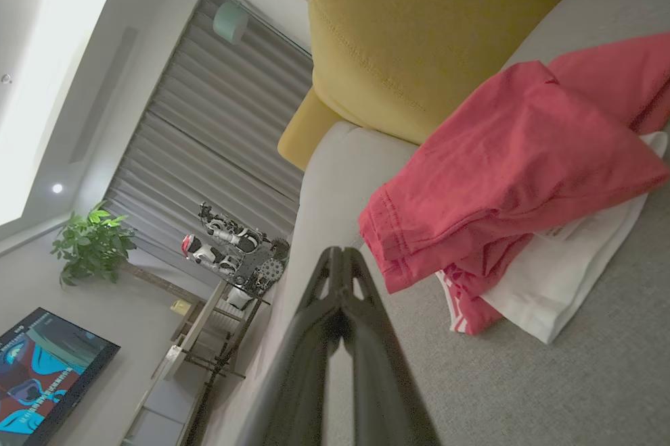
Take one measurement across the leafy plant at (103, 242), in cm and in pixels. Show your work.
Physical size: about 71.0 cm
Opposite edges: (57, 256), (133, 234)
Size in pixels = sqrt((133 - 57)^2 + (256 - 234)^2) = 79 px
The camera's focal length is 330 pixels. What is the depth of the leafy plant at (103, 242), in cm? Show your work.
Distance = focal length * physical size / size in pixels = 330 * 71.0 / 79 = 296.6 cm
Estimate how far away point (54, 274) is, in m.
2.953
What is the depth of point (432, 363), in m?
0.243
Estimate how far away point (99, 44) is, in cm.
284.9
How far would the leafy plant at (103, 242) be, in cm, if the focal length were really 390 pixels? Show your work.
Distance = focal length * physical size / size in pixels = 390 * 71.0 / 79 = 350.5 cm
